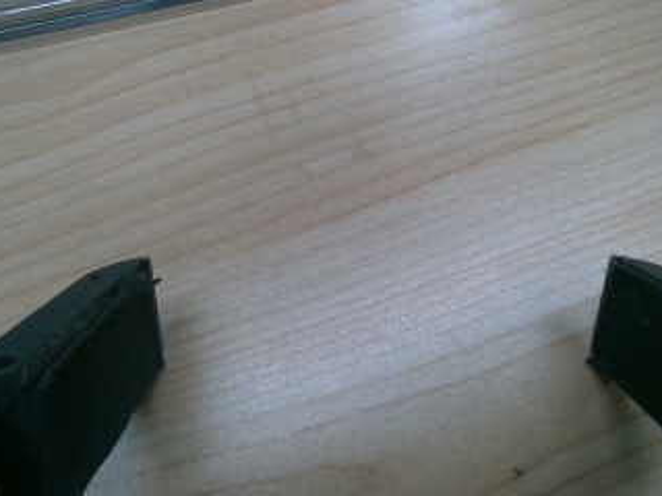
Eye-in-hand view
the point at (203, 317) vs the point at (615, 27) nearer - the point at (203, 317)
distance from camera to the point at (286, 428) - 9.1 centimeters
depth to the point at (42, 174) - 12.0 centimeters
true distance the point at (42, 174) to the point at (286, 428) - 9.4 centimeters
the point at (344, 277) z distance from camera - 10.6 centimeters
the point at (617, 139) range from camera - 12.3 centimeters
